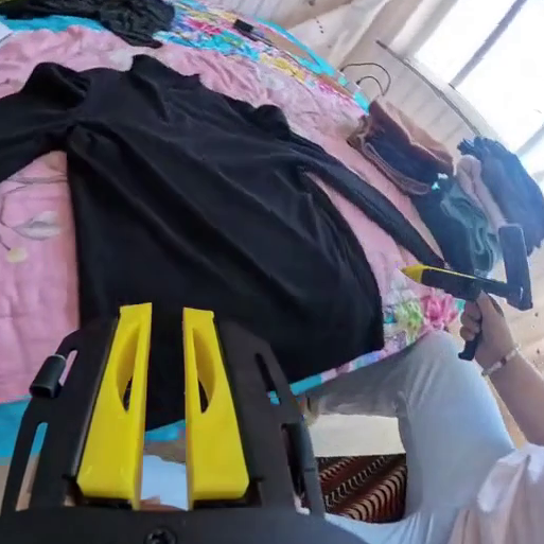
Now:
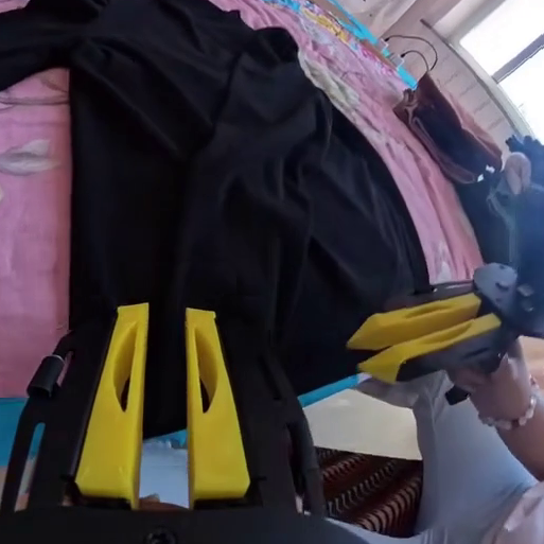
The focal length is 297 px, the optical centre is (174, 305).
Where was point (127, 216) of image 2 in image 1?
[117, 265]
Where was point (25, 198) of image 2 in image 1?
[44, 256]
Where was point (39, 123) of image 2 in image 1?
[47, 198]
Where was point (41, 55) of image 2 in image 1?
[41, 141]
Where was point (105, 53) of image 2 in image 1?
[91, 137]
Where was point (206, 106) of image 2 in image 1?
[170, 175]
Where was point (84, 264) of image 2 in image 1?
[89, 300]
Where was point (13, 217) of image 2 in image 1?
[36, 270]
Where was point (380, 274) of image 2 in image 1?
[327, 288]
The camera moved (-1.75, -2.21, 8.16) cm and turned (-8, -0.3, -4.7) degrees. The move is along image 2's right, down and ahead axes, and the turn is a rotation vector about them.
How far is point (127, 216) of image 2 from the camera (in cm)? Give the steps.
Same point in image 1: (117, 265)
Lens distortion: small
With the camera's turn undone = (117, 265) rotated by (8, 0.3, 4.7) degrees = (122, 217)
Disparity in x = 122 - 127 = -5 px, too small to triangulate
Depth ≈ 20.1 cm
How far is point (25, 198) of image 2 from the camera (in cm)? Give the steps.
Same point in image 1: (44, 256)
Lens distortion: too large to triangulate
Depth ≈ 18.6 cm
